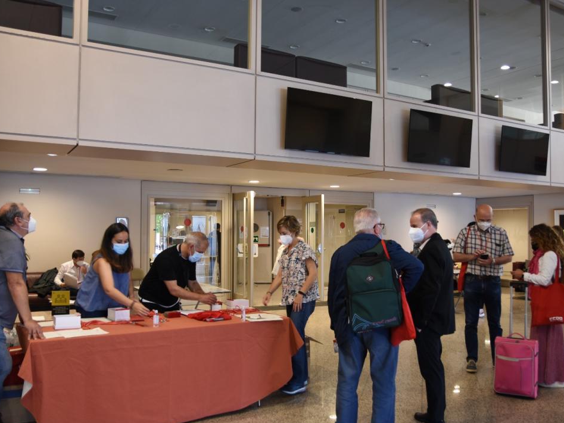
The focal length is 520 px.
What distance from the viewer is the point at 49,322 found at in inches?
166

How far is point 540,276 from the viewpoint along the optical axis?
4.73 metres

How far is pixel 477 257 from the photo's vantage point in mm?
5319

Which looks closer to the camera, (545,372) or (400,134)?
(545,372)

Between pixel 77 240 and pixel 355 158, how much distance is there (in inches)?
226

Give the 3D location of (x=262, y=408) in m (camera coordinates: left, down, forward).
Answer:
(0.16, 1.67, 4.40)

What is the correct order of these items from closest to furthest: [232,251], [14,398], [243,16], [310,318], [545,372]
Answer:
[14,398] < [545,372] < [243,16] < [310,318] < [232,251]

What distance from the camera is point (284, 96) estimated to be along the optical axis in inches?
229

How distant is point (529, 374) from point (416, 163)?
3070mm

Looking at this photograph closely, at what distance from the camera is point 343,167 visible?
6208 mm

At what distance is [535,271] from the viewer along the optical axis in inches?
193

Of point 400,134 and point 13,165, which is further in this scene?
point 13,165

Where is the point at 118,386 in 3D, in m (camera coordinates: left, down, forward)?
(1.16, 1.25, 3.76)

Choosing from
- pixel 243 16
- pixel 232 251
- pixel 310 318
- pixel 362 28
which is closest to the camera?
pixel 243 16

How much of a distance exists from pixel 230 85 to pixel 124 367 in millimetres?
3033

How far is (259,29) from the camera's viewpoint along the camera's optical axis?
18.8ft

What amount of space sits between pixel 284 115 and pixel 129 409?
11.0ft

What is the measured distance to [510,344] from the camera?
15.1ft

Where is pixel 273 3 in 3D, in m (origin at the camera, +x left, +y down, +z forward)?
(0.11, -2.65, 6.69)

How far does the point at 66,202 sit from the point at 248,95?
5.31 meters

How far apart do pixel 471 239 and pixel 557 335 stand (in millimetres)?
1224

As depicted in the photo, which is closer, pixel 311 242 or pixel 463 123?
pixel 463 123

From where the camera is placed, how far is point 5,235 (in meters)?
3.73
